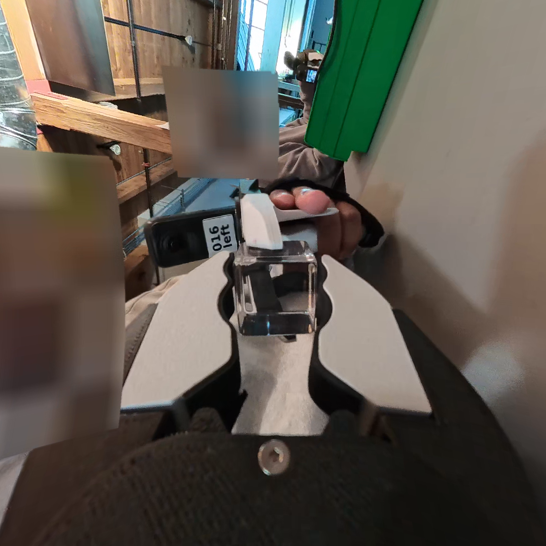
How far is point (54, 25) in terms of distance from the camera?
185.6cm

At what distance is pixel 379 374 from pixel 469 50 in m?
0.23

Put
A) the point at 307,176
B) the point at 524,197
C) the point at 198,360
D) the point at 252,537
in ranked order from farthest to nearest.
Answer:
1. the point at 307,176
2. the point at 524,197
3. the point at 198,360
4. the point at 252,537

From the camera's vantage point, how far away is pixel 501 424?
89mm

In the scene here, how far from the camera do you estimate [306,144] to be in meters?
1.11

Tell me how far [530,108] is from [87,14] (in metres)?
2.72

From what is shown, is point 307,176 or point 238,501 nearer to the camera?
point 238,501

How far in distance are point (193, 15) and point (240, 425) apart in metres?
6.36

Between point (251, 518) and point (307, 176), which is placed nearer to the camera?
point (251, 518)

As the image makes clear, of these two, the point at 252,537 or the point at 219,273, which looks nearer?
the point at 252,537

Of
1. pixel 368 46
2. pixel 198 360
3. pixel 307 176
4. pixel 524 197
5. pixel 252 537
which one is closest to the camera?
pixel 252 537

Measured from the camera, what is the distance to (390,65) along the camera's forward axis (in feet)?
1.18

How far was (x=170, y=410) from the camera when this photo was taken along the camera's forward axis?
63mm

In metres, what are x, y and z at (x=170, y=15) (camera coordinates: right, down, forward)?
(-1.527, -3.848, 4.023)

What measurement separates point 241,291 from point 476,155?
14.1cm

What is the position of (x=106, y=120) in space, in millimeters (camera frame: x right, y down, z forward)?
(-1193, -1093, 1942)

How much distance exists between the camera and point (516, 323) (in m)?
0.09

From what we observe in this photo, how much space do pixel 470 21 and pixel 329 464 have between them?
28.3 centimetres

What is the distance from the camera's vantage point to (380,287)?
0.23m

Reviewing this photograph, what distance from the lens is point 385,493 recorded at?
1.81 inches

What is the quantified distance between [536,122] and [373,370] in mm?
122

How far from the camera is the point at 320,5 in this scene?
490.7cm

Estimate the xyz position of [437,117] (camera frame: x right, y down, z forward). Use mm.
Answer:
(124, -117, 200)
